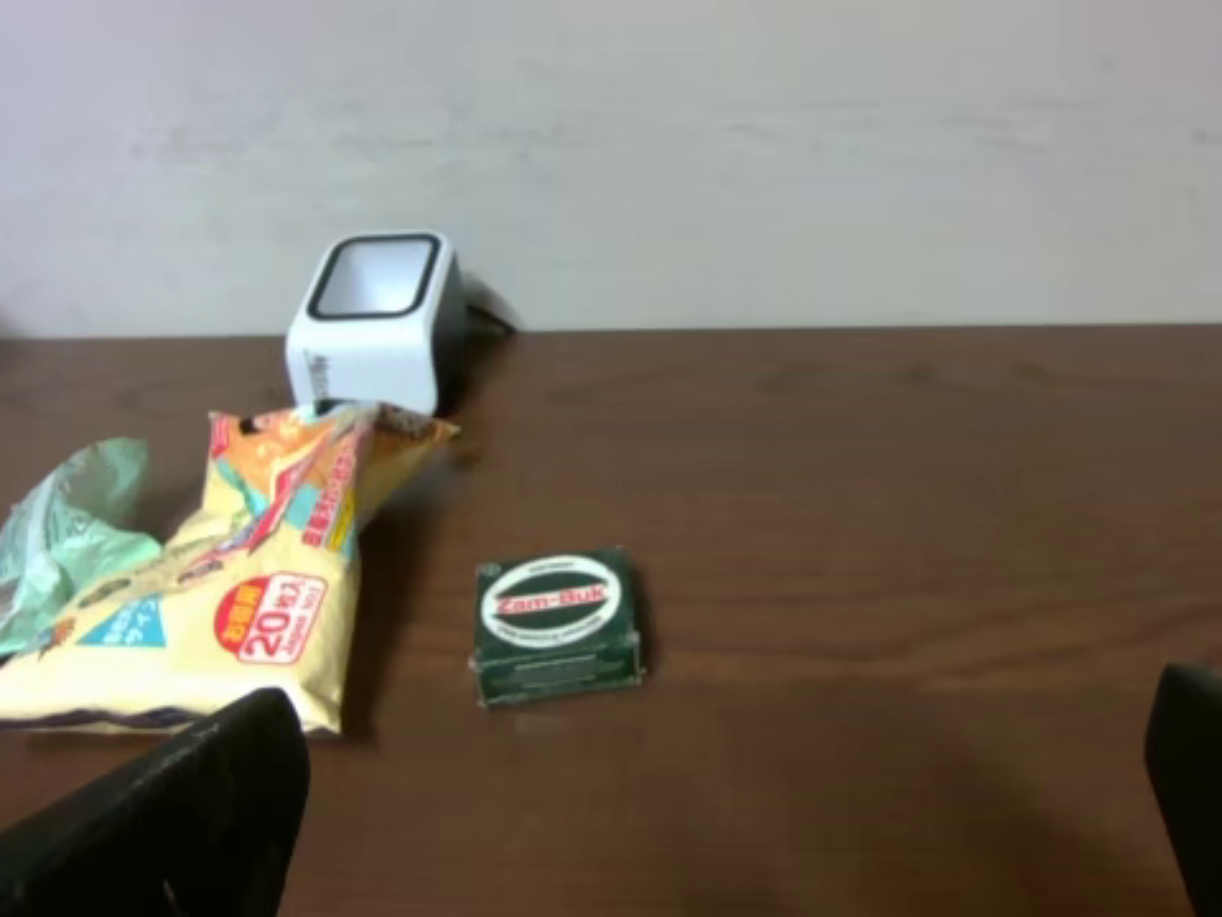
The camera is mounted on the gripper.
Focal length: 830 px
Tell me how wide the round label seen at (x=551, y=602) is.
Close to 56 millimeters.
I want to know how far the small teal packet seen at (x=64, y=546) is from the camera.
345 millimeters, roughly.
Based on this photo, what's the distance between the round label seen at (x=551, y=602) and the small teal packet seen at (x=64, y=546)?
roughly 211 millimeters
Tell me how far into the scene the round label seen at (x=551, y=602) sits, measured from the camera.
I'd estimate 326 millimeters.
